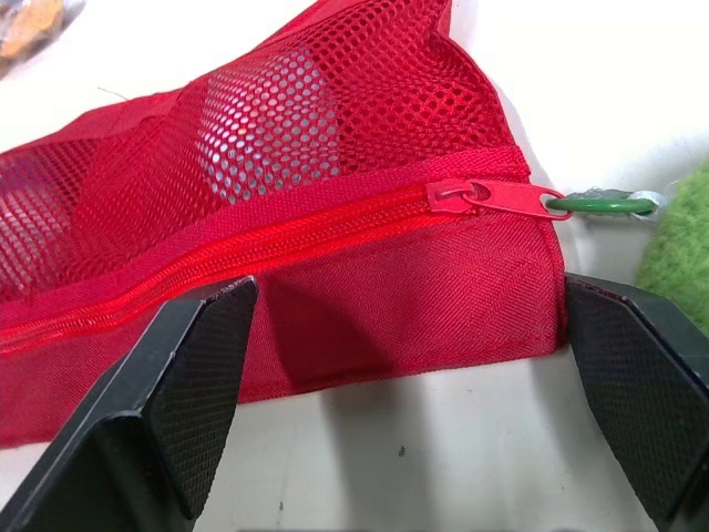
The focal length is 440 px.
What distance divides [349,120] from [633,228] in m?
0.078

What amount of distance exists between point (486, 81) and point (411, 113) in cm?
2.2

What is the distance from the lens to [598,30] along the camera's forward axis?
134 mm

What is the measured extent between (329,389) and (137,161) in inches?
4.27

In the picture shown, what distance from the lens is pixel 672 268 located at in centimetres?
9.0

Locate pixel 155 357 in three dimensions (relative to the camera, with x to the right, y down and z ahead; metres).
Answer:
(-0.030, 0.014, 0.063)

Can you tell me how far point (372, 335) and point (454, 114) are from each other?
63 mm

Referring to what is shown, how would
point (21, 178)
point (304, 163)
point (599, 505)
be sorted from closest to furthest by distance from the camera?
point (599, 505), point (304, 163), point (21, 178)

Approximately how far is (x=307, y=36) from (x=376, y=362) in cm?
10.7

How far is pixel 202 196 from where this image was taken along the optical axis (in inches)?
4.96

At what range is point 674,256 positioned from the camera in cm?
9.1

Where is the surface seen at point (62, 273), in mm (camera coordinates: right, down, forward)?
(-96, 3, 140)

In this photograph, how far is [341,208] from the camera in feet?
0.342

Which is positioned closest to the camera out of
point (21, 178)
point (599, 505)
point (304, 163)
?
point (599, 505)

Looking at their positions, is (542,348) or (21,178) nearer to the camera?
(542,348)

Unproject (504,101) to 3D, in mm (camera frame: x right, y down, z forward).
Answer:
(47, -52, 137)

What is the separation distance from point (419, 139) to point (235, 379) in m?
0.075

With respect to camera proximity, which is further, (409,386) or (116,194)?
(116,194)

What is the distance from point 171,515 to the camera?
64 millimetres

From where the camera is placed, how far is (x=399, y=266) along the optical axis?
99 mm

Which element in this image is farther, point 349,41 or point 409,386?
point 349,41

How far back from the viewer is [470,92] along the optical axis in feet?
0.387

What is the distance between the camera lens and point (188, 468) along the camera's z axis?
0.066 meters
